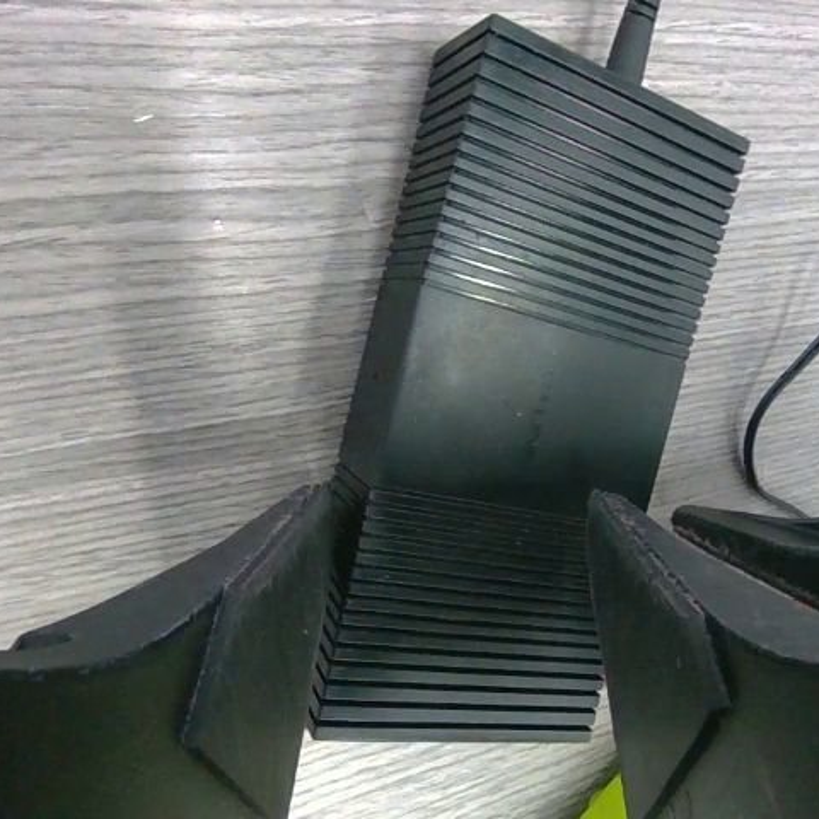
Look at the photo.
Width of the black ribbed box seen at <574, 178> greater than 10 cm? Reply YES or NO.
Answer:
NO
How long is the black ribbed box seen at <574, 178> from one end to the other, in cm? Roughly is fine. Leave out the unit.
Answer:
14
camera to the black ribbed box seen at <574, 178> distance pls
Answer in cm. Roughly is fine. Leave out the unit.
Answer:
14
